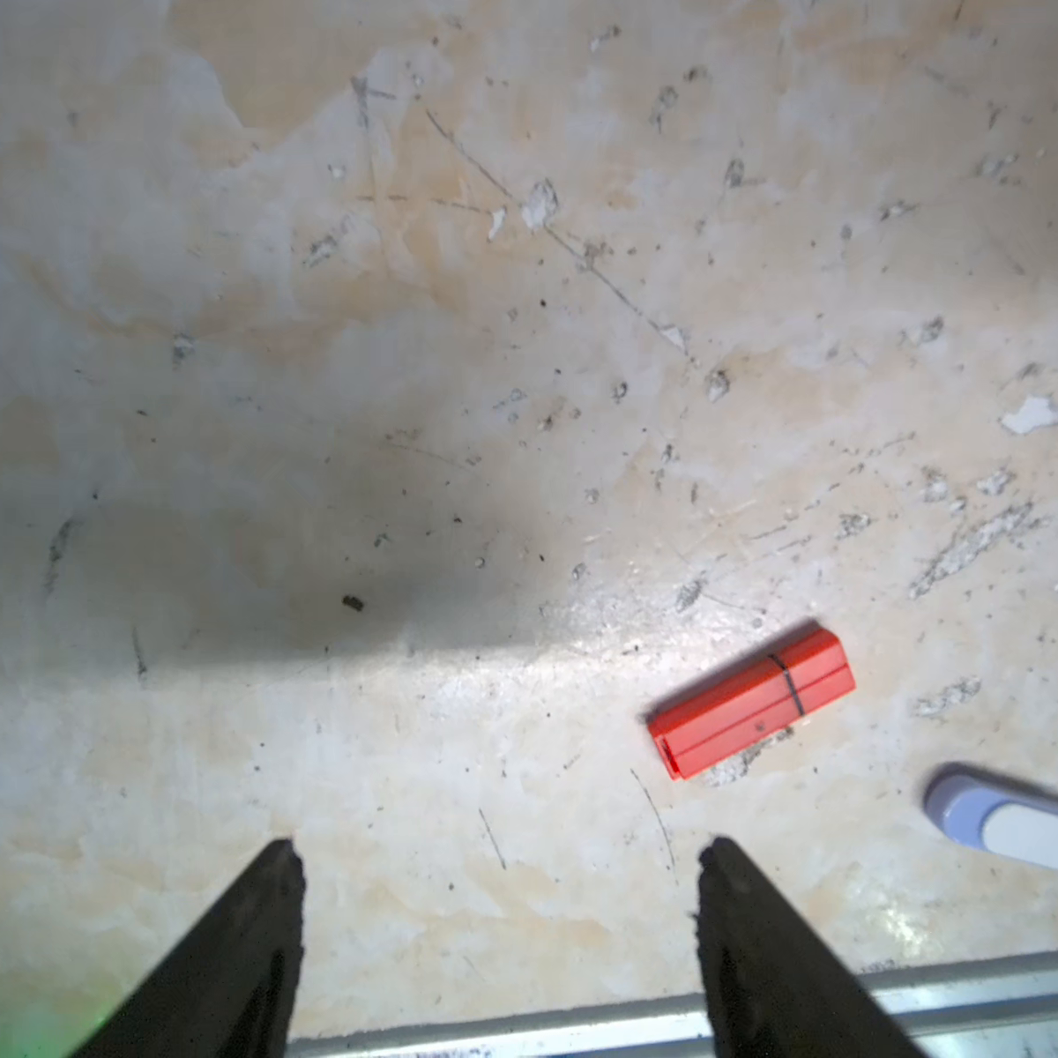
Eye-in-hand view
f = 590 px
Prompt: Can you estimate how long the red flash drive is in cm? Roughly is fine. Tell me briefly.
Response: My estimate is 6 cm.

